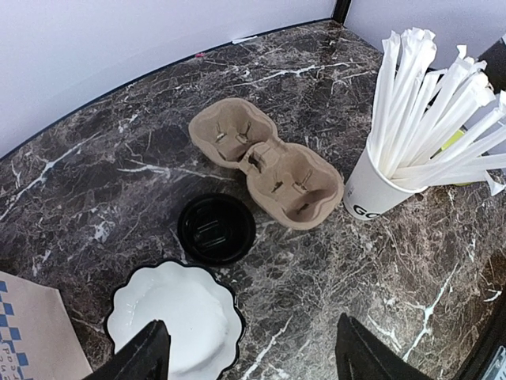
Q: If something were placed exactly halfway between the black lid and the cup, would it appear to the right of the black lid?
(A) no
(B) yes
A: B
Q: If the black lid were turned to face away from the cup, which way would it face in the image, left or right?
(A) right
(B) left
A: B
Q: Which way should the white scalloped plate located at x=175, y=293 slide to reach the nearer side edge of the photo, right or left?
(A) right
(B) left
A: B
